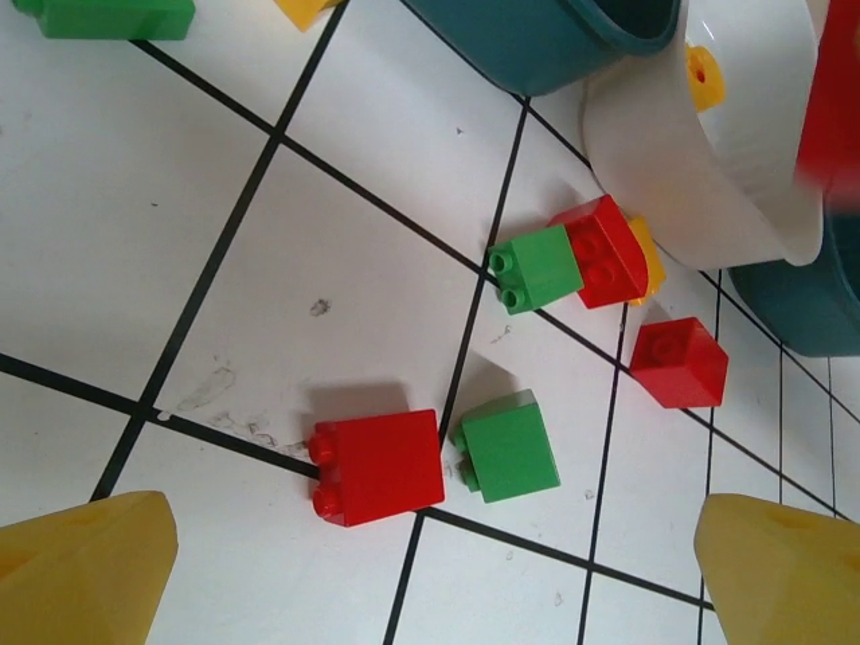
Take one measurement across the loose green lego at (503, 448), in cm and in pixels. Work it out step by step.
Actual span: about 3.1 cm
Edge pixels: (466, 459), (547, 436)
Apparent span = sqrt((547 - 466)^2 + (459 - 436)^2) = 84 px
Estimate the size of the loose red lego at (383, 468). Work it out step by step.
Actual span: about 4.1 cm
Edge pixels: (318, 476), (441, 461)
Apparent span = sqrt((441 - 318)^2 + (476 - 461)^2) = 124 px
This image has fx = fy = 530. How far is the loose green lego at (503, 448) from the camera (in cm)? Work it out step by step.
Distance = focal length * actual span / apparent span = 530 * 3.1 / 84 = 19.6 cm
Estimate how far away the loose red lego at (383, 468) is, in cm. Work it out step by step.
Distance = focal length * actual span / apparent span = 530 * 4.1 / 124 = 17.5 cm
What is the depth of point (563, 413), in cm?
24.6
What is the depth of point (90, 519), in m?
0.079
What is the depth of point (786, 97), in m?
0.368
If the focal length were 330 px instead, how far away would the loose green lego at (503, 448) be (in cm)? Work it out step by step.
Distance = focal length * actual span / apparent span = 330 * 3.1 / 84 = 12.2 cm
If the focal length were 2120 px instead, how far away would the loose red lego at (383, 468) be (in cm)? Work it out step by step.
Distance = focal length * actual span / apparent span = 2120 * 4.1 / 124 = 70.1 cm
